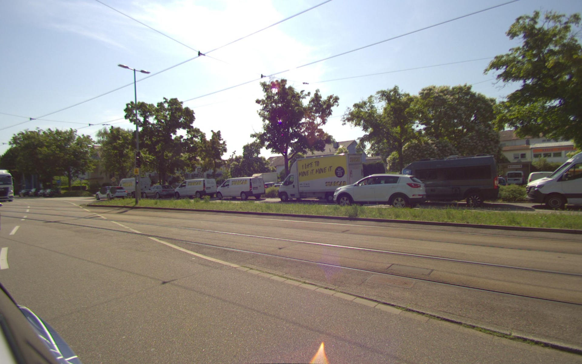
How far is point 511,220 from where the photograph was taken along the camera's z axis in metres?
8.53

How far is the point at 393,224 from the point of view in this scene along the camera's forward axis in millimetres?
9646

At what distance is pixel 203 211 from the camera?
15.8 metres

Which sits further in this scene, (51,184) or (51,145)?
(51,184)

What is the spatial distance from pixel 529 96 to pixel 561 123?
3.40m

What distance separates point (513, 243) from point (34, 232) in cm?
1471

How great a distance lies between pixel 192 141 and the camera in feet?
130

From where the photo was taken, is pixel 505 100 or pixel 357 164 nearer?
pixel 505 100

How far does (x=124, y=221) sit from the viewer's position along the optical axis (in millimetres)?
13517

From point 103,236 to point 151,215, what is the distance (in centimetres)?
642

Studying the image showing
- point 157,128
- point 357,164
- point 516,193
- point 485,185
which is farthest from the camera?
point 157,128

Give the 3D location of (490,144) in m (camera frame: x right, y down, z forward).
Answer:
(24.29, -4.27, 36.13)

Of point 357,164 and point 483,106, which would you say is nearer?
point 357,164

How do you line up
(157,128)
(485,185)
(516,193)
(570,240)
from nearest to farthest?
1. (570,240)
2. (485,185)
3. (516,193)
4. (157,128)

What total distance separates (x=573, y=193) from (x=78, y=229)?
20403 millimetres

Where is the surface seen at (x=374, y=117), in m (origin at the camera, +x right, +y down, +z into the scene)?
(6.23, -4.36, 21.48)

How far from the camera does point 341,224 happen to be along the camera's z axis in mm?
10231

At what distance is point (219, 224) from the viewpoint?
11214 millimetres

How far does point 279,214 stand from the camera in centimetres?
1291

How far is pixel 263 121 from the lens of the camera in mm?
26473

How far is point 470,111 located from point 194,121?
34.4 m

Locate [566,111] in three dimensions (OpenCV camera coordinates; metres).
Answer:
(13.11, -3.17, 14.14)

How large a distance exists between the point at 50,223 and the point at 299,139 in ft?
56.4
